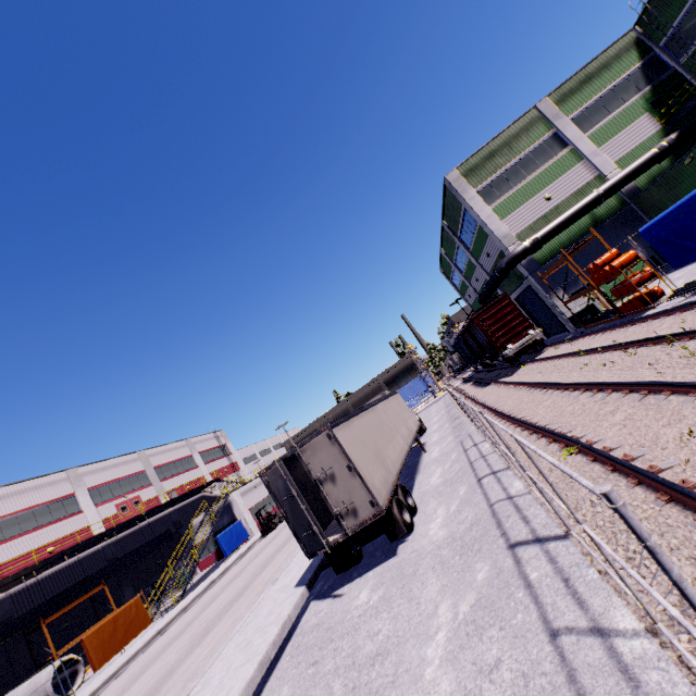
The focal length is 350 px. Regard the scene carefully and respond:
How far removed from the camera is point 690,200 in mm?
10797

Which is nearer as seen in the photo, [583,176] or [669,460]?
[669,460]

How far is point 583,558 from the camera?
466 cm

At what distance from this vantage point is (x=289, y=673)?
293 inches

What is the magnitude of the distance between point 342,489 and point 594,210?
1053 inches

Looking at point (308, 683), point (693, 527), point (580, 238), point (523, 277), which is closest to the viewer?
point (693, 527)

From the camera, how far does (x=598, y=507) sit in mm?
5203

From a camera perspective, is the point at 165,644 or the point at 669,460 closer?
the point at 669,460

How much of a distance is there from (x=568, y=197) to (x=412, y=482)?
23178mm

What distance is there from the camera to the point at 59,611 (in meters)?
24.3

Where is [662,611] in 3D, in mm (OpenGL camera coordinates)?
(3018, -2528, -3336)

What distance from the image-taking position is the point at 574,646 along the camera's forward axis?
364 centimetres

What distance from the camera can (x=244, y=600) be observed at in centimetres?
1477

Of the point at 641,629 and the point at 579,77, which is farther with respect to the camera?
the point at 579,77

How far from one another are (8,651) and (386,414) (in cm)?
2927

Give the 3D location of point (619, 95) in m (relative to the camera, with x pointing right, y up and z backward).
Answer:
(19.39, 18.07, -24.88)

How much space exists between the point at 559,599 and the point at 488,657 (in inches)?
45.0

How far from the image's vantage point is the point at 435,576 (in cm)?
727

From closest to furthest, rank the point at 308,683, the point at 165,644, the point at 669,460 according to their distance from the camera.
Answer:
1. the point at 669,460
2. the point at 308,683
3. the point at 165,644

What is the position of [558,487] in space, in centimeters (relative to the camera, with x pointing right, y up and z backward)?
(392, -260, -648)

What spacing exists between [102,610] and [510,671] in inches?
1451

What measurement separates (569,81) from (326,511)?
33.4 meters

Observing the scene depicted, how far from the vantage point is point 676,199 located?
2106 cm
